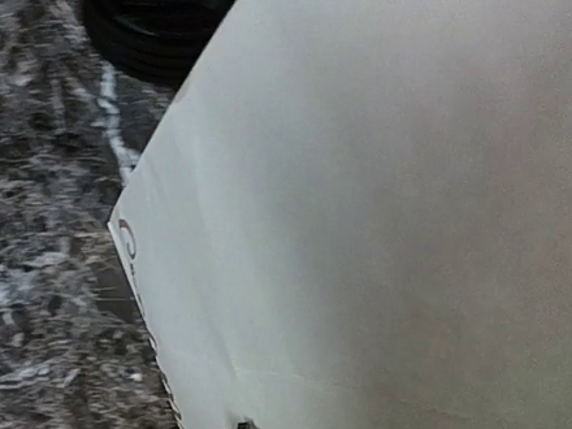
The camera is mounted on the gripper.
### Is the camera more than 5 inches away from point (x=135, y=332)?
Yes.

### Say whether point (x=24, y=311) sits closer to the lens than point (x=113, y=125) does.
Yes.

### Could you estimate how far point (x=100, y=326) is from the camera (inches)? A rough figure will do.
Roughly 8 inches.

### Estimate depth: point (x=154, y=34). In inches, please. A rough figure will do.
Roughly 7 inches.

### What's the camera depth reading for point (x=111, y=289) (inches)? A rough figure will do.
Roughly 8 inches.

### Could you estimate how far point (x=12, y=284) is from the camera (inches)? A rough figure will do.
Roughly 7 inches.

